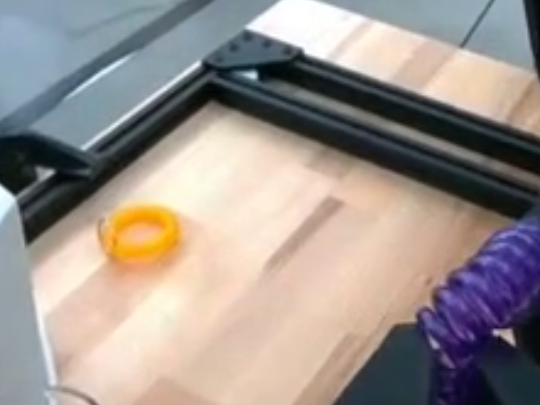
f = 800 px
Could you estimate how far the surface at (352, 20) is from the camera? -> That's 73.5 cm.
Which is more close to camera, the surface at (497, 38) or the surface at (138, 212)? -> Pretty sure it's the surface at (138, 212).
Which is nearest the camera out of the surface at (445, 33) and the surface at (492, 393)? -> The surface at (492, 393) is in front.
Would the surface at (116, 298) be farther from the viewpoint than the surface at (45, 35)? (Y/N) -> N
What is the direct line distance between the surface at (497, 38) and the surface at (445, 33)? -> Estimated: 15.7 cm.
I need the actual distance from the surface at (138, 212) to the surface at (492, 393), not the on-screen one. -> Roughly 48.3 cm.
